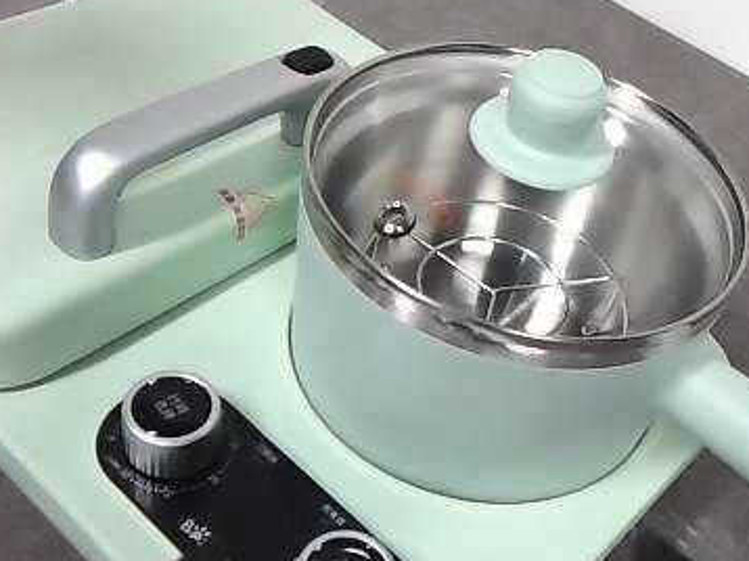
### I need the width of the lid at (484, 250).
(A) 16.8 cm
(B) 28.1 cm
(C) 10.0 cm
(C)

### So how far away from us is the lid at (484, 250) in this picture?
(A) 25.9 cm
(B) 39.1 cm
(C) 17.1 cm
(B)

